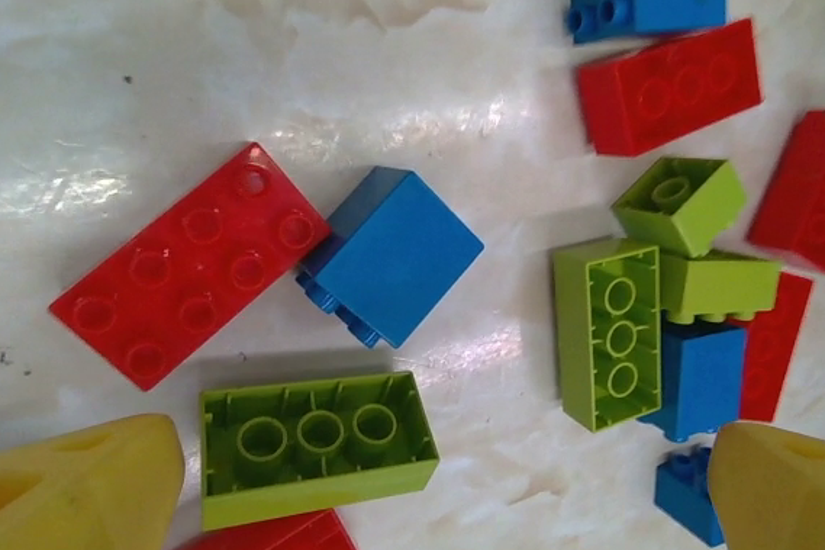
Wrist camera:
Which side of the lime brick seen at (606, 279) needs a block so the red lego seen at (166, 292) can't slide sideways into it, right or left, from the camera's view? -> Left.
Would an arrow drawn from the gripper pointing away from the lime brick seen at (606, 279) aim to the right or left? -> Left.
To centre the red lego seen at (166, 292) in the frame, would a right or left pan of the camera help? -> Left.
